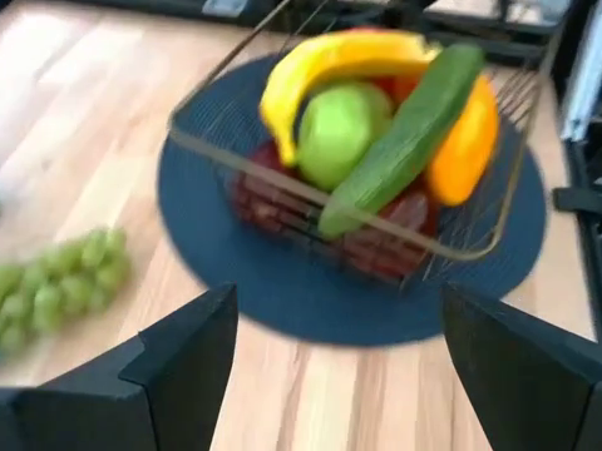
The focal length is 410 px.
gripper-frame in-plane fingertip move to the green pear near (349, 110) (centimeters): right 2.4 / up 3.6
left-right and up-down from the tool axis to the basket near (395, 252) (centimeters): right 5.9 / down 6.2
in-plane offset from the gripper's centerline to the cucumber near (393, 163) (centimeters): right 4.9 / up 0.6
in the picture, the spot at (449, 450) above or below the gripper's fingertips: below
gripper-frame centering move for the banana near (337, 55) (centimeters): right 1.9 / up 7.6
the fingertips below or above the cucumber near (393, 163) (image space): below
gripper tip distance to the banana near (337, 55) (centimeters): 27.5
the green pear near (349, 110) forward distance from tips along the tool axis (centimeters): 20.3
